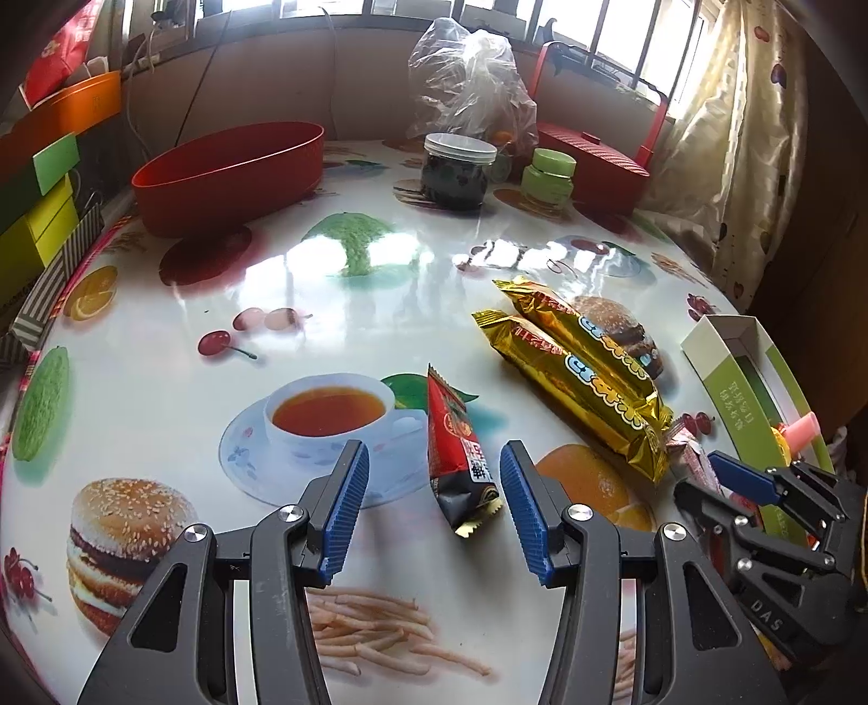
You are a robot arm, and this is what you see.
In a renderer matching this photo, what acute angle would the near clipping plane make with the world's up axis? 49 degrees
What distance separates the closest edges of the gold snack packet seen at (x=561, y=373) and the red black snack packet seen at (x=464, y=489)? 5 cm
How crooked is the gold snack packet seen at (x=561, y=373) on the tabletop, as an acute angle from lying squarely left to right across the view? 44 degrees
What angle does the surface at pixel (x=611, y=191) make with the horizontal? 88 degrees
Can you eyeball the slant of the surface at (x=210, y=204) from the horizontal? 89 degrees
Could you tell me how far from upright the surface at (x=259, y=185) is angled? 1 degree
